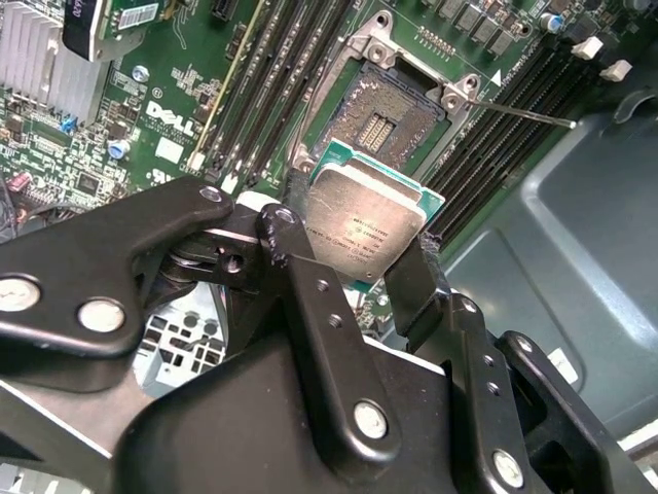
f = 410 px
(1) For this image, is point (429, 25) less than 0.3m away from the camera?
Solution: yes
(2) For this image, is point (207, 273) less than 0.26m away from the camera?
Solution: yes
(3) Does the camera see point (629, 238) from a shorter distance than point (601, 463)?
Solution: no
